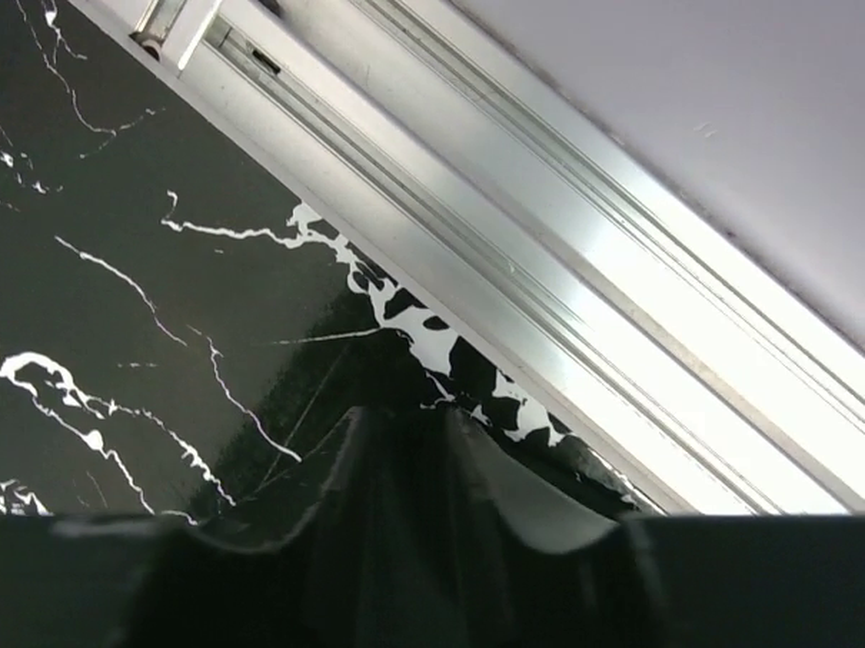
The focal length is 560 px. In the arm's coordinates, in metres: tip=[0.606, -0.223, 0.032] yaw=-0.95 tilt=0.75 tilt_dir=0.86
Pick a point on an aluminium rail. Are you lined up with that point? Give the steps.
Aluminium rail: at (522, 301)
Spot straight below the gripper: (418, 408)
Offset right in the picture ~ 0.030 m
Offset up in the picture ~ 0.031 m
Picture right, in the arm's axes = (cos(yaw), sin(yaw)) = (cos(-0.95), sin(-0.95)) = (0.582, -0.813)
Picture up, in the arm's axes = (-sin(yaw), cos(yaw)) = (0.813, 0.582)
Move = offset right * picture right + offset up * picture up = 0.030 * (0.582, -0.813) + 0.031 * (0.813, 0.582) = (0.043, -0.006) m
New position = tip + move = (0.606, -0.223) + (0.043, -0.006) = (0.649, -0.229) m
Distance to move = sqrt(0.043**2 + (-0.006)**2) = 0.043 m
Lined up (within 0.02 m)? 0.043 >= 0.02, so no
